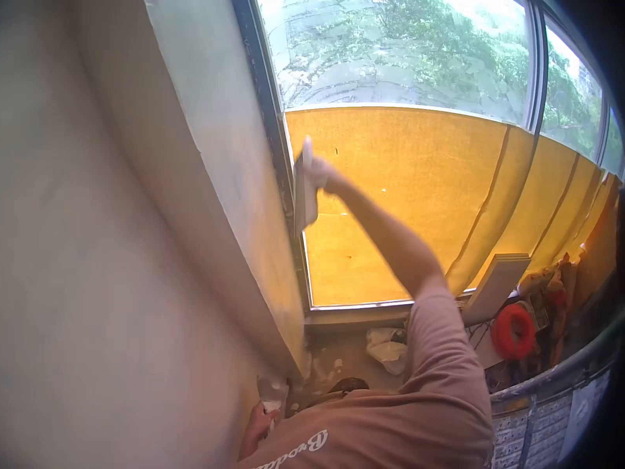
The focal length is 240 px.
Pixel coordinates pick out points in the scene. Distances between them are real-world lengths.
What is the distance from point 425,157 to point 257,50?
636mm

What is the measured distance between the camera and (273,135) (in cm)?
67.6

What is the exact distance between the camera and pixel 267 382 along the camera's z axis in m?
0.631

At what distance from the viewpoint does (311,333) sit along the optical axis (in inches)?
62.43

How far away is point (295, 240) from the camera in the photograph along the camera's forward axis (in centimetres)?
105.1

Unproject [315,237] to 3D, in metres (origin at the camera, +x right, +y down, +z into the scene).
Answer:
(0.011, 0.012, 1.058)

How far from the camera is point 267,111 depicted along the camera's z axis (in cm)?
62.1

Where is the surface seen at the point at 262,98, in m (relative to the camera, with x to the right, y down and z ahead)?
(-0.124, -0.385, 0.588)

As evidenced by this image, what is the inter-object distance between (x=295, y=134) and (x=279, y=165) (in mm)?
119

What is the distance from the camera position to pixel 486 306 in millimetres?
1332

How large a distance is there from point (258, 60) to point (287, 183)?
416mm

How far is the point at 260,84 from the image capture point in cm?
54.8

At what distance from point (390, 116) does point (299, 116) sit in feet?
0.943

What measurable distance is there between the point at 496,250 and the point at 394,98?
96.3cm

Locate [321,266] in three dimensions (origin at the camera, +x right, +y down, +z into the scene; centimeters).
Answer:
(4.6, 16.3, 121.7)

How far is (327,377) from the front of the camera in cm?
141.9

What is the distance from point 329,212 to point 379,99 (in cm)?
49.7

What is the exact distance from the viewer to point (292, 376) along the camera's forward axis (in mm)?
1283
